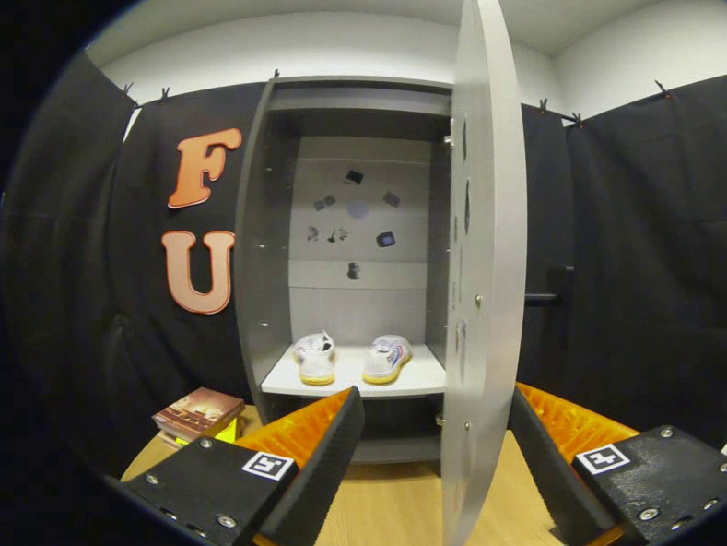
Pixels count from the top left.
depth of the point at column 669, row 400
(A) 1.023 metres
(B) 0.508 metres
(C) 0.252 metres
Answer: (B) 0.508 metres
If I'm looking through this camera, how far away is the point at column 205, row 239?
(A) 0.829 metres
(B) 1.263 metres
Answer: (A) 0.829 metres
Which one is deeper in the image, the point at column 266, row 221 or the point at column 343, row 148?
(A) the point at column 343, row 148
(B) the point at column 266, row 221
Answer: (A) the point at column 343, row 148
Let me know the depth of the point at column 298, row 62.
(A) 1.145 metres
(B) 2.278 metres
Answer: (A) 1.145 metres
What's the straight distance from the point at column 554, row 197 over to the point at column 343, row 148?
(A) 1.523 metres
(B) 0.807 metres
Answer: (B) 0.807 metres
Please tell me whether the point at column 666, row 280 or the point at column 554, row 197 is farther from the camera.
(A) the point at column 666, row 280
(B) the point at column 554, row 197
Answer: (B) the point at column 554, row 197
